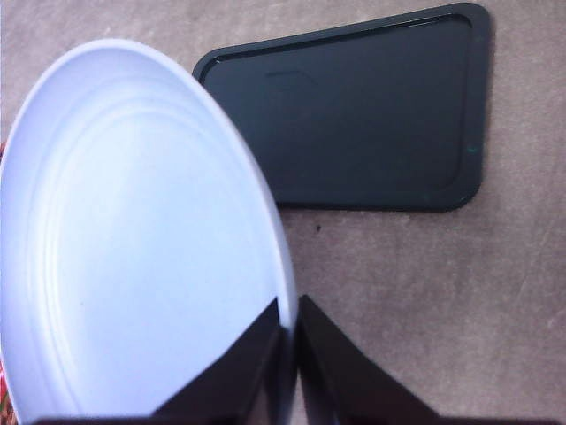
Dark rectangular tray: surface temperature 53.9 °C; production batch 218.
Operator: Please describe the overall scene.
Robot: A pale, rounded dish is held at a tilt close to the camera, with dark gripper fingers at its lower edge. Beyond it, a dark rectangular tray with rounded corners lies on a brownish-grey surface. Small patches of red are visible at the left edge of the view.
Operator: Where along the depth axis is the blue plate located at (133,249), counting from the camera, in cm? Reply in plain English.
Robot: The image puts the blue plate located at (133,249) at a depth of 18.0 centimetres.
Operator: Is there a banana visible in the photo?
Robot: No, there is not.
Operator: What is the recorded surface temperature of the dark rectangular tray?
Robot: 53.9 °C
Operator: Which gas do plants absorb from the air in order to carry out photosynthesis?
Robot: Plants absorb carbon dioxide from the air.
